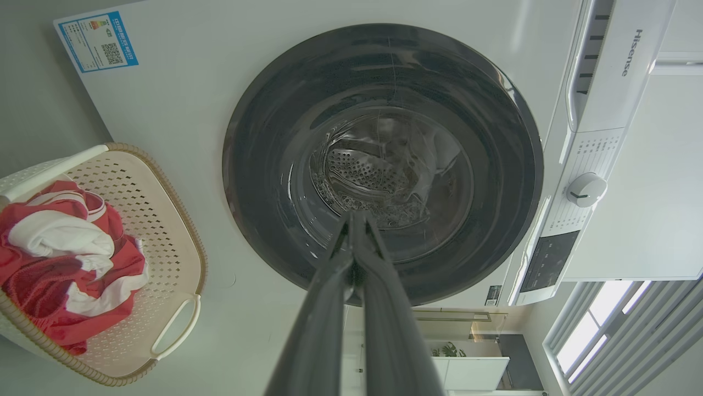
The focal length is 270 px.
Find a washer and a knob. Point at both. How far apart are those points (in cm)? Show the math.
Washer: pixel (180, 110), depth ≈ 38.2 cm
Knob: pixel (586, 188), depth ≈ 38.9 cm
Difference in the image plane ≈ 61.5 cm
Depth difference = 38.9 - 38.2 = 0.7 cm
Straight-line distance = sqrt(difference in the image plane^2 + depth difference^2) = sqrt(61.5^2 + 0.7^2) = 61.5 cm
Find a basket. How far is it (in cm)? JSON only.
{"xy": [165, 219], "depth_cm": 43.1}
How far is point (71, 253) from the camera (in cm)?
31.7
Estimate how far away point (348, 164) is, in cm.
45.9
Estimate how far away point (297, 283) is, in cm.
50.7
